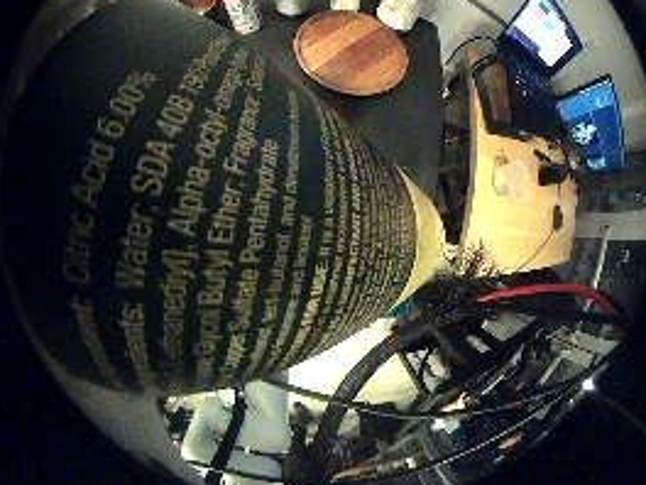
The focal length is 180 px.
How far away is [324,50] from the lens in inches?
9.34

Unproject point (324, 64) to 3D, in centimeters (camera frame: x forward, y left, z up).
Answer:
(24.9, 0.0, 34.8)

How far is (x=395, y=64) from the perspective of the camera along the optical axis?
24.8cm

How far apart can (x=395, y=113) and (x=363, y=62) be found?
5.36 inches

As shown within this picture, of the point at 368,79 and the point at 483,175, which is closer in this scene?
the point at 368,79

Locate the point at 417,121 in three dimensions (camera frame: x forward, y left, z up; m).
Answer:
(0.320, -0.220, 0.260)

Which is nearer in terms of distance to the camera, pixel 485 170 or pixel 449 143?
pixel 485 170

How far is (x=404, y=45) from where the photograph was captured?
25.9 cm

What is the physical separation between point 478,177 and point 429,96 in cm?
26.0

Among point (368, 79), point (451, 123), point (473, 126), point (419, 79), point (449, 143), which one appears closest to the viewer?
point (368, 79)

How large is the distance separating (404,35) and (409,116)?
0.902 ft

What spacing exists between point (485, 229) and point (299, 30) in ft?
2.333

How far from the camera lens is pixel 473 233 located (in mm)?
417

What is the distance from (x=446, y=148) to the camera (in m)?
0.620

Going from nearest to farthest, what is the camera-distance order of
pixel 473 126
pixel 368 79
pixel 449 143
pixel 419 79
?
pixel 368 79 < pixel 419 79 < pixel 473 126 < pixel 449 143

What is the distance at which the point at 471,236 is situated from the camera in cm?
41.9

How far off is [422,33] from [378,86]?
0.331 m

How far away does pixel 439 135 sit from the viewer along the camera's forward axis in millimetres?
330

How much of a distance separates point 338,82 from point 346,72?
0.100ft

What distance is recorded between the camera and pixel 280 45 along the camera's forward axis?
0.253 m

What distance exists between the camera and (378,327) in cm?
147.0

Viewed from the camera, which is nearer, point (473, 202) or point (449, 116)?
point (473, 202)

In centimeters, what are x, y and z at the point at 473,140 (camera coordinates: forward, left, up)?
(36.5, -43.8, 25.1)
